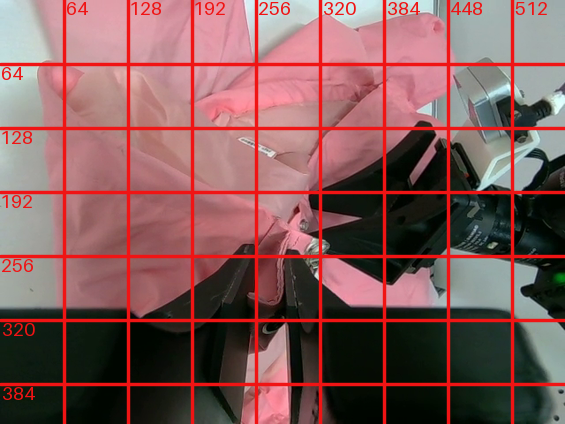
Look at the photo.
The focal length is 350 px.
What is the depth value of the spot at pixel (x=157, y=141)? around 209 millimetres
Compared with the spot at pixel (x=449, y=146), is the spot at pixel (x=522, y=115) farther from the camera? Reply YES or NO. NO
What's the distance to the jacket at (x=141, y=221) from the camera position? around 180 millimetres
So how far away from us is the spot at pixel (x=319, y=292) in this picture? around 94 millimetres
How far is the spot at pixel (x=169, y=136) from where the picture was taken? around 212 millimetres
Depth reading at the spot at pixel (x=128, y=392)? around 38 millimetres
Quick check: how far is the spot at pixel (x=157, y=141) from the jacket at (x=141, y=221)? around 55 millimetres
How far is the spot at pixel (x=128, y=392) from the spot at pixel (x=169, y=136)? around 194 millimetres
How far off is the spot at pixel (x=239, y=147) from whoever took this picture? around 222 millimetres
